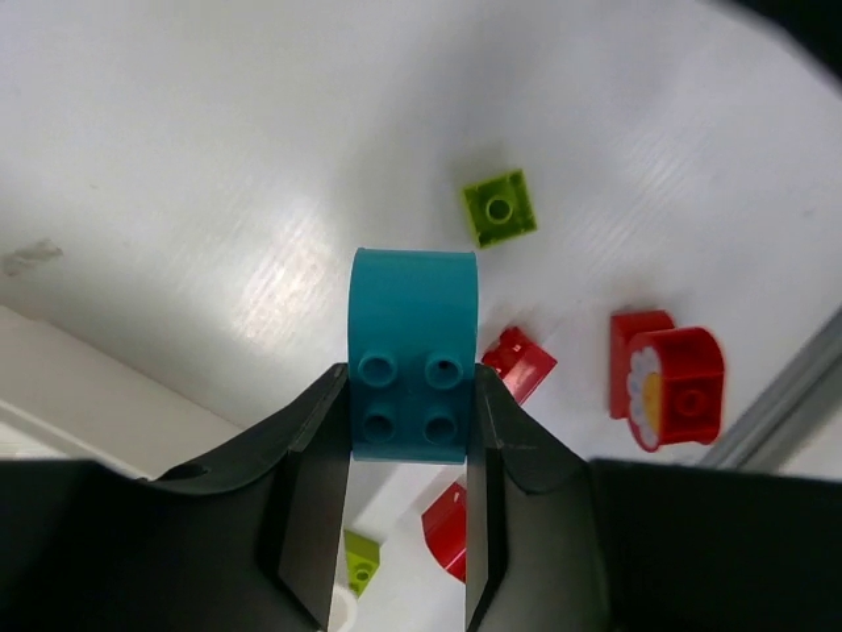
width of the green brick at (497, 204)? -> About 3.1cm
